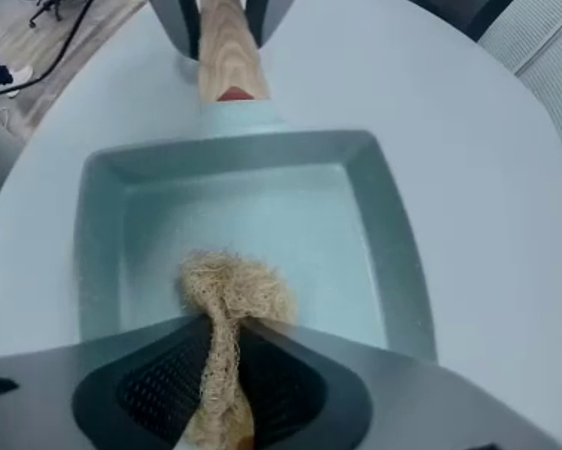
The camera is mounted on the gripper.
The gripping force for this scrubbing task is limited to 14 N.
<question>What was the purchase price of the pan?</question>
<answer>The purchase price of the pan cannot be determined from the photo.</answer>
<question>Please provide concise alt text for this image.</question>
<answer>A gripper holds a fibrous, straw-coloured scrubber over a pale green pan on a white table.</answer>
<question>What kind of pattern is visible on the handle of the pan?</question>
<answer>The handle displays a wood-grain pattern.</answer>
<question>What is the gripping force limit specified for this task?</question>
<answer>The gripping force limit specified for this task is 14 N.</answer>
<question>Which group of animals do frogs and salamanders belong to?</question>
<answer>Frogs and salamanders belong to the amphibians.</answer>
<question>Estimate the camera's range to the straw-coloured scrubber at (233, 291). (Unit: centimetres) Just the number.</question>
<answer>11.3</answer>
